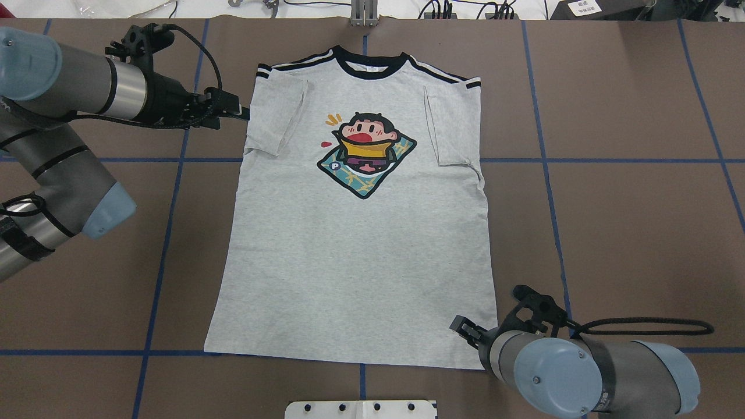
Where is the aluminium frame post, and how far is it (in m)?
(364, 13), 0.992 m
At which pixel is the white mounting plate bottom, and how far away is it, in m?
(297, 409), 0.711 m
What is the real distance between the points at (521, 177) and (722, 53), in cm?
65.4
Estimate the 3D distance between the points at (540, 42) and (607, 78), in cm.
18.3
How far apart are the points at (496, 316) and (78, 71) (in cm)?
75.3
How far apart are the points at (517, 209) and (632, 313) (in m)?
0.290
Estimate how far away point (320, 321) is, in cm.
77.1
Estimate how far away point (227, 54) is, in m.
0.986
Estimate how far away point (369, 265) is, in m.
0.817
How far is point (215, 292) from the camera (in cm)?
79.1
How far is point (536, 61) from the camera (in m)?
1.002
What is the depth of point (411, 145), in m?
0.912
